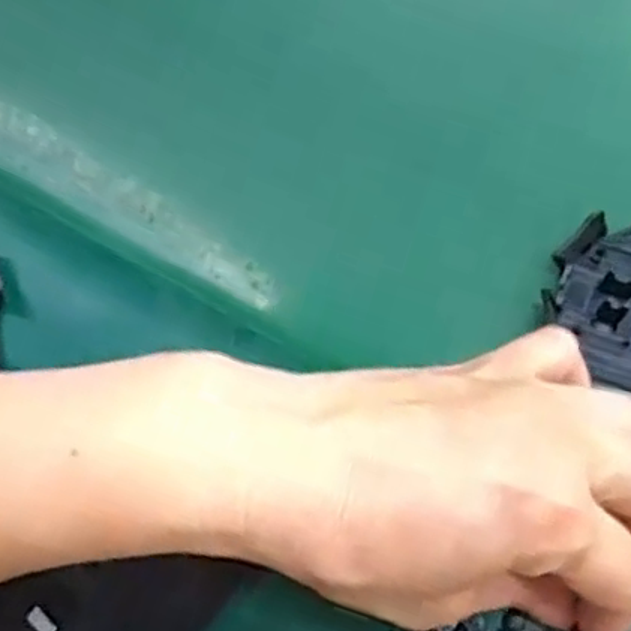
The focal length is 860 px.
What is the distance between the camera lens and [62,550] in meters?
0.20

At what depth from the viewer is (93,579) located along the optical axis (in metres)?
0.28

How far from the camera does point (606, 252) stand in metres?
0.30

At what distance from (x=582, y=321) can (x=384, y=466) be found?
11.8 cm

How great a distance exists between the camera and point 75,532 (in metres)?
0.20

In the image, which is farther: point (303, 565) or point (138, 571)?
point (138, 571)

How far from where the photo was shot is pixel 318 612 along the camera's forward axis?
275 millimetres

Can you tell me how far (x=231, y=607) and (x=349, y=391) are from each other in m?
0.10

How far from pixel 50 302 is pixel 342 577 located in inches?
6.50

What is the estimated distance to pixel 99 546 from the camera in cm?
20.3

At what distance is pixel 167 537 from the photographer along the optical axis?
0.20 metres

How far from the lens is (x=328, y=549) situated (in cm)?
20.4

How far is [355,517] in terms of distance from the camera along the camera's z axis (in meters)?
0.20

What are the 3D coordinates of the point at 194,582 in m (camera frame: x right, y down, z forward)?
(-0.038, 0.085, 0.279)

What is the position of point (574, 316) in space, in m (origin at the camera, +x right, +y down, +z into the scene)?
(0.090, 0.001, 0.291)

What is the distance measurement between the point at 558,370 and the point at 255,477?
104 millimetres

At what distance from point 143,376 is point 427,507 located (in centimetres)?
7.7

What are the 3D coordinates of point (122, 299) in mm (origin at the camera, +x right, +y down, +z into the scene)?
(-67, -6, 308)

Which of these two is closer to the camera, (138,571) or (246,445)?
(246,445)
